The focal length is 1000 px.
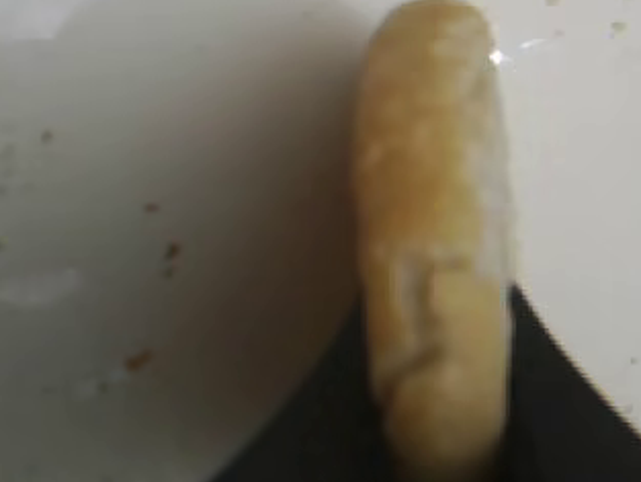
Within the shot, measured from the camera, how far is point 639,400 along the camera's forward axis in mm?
208

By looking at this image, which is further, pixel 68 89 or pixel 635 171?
pixel 635 171

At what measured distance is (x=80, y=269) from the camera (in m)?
0.148

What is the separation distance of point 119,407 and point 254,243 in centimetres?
3.1

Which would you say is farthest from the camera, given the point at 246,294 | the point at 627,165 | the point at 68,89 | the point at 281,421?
the point at 627,165

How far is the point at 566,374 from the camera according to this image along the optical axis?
0.093 m

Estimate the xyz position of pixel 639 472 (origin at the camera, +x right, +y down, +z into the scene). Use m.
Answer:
(0.024, 0.017, 0.077)

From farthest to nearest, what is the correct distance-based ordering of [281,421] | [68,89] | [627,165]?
[627,165] → [68,89] → [281,421]

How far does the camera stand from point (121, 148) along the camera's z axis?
0.145 m

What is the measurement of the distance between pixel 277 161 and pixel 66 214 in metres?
0.031

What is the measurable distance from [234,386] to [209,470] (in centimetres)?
1.4

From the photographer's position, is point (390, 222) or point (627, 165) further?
point (627, 165)

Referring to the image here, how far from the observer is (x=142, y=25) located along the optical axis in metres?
0.141

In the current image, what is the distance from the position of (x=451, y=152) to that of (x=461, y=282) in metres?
0.012

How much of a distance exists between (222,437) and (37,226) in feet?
0.152

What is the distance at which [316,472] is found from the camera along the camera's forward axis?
0.079 m

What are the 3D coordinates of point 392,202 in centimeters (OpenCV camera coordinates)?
(0.6, -0.3, 9.0)

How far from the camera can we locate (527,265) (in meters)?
0.183

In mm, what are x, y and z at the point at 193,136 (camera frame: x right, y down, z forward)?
(-18, -15, 149)

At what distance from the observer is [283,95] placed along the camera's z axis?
153 millimetres

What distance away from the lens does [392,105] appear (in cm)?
9.6

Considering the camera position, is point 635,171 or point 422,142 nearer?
point 422,142

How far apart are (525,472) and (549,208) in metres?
0.110
